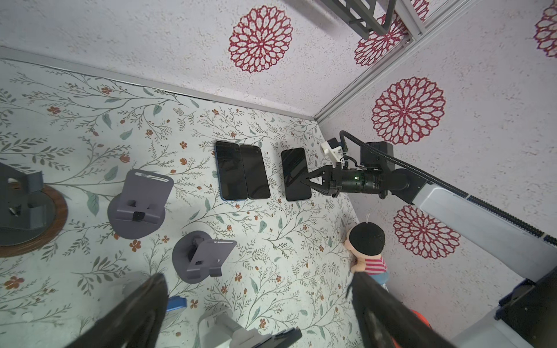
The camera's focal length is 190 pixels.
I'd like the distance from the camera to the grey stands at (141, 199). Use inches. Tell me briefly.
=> Looking through the camera, the grey stands at (141, 199) is about 11 inches away.
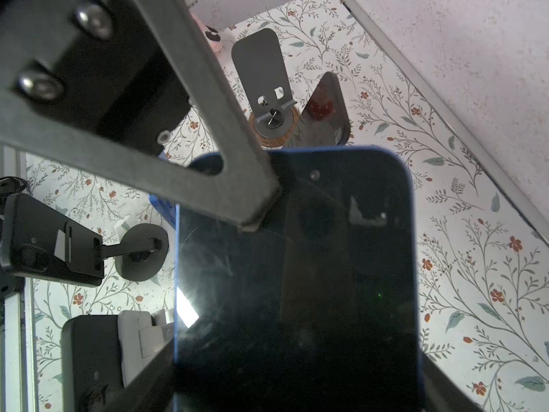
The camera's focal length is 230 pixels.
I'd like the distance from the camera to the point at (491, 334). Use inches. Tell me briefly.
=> Looking through the camera, the point at (491, 334) is about 11 inches away.
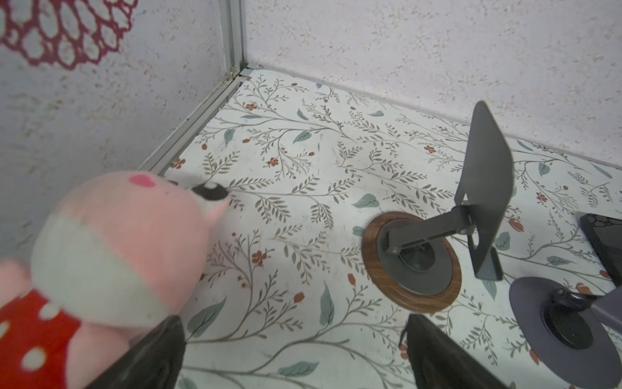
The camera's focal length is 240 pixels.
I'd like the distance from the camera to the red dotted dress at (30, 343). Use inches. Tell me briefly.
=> Looking through the camera, the red dotted dress at (30, 343) is about 4 inches away.
